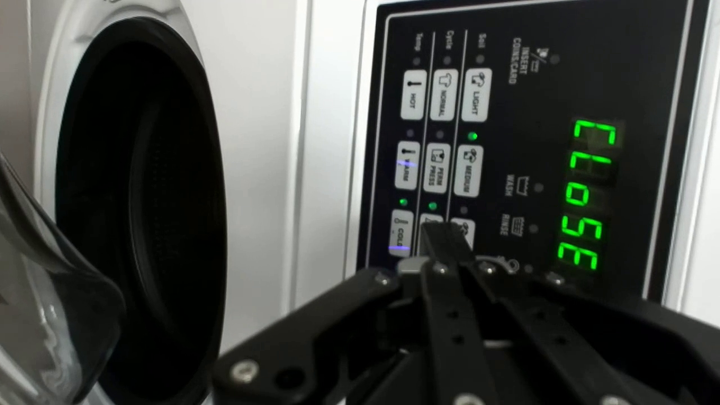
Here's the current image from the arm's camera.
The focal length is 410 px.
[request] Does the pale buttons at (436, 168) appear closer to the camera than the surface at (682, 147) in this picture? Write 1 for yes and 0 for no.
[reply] 0
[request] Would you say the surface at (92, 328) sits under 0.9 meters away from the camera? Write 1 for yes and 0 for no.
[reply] 1
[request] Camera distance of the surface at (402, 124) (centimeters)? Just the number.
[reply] 22.1
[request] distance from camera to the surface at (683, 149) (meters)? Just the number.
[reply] 0.160
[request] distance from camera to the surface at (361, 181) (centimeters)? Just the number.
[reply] 23.6
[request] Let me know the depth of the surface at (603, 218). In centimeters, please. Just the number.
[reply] 17.4
